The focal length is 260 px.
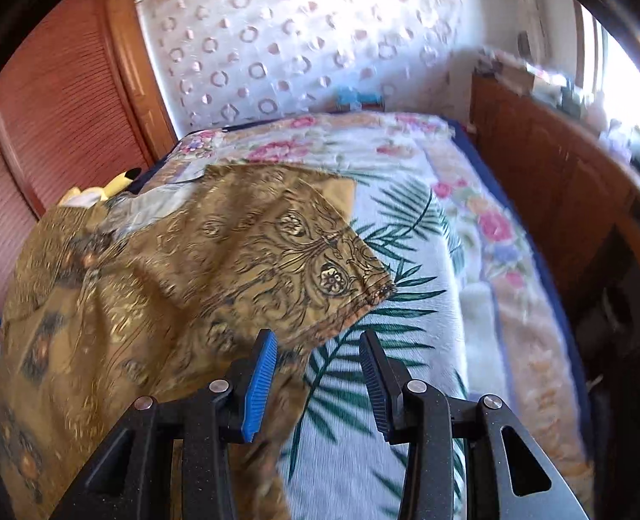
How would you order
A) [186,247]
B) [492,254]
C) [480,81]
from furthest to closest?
[480,81]
[492,254]
[186,247]

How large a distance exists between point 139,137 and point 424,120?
1428 mm

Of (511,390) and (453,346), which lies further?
(511,390)

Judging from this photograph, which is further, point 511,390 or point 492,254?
point 492,254

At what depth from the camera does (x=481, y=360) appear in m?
0.326

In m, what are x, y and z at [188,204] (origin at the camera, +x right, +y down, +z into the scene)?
(-0.143, -0.062, 0.253)

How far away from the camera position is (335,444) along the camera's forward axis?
0.099 meters

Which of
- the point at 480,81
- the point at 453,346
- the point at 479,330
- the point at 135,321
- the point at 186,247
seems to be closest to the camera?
the point at 453,346

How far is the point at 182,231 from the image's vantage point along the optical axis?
21.9 cm

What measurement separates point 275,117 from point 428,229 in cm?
197.6

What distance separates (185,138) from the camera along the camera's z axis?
122.2cm

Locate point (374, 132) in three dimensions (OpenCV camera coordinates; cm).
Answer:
(22.8, -53.3, 98.0)

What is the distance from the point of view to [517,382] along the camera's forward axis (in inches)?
11.13

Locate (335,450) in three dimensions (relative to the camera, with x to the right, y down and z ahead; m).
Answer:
(0.008, 0.087, 0.097)

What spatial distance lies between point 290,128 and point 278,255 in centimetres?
113.7

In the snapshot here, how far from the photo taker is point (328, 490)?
0.082 m

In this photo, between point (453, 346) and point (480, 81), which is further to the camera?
point (480, 81)

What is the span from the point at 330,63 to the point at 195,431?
1995 mm

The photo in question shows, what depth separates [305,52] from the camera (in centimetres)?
138.8

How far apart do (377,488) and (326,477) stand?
0.078 feet

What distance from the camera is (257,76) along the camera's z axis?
152.8 centimetres

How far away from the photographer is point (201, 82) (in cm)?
154.6

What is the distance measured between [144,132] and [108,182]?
36.4 cm
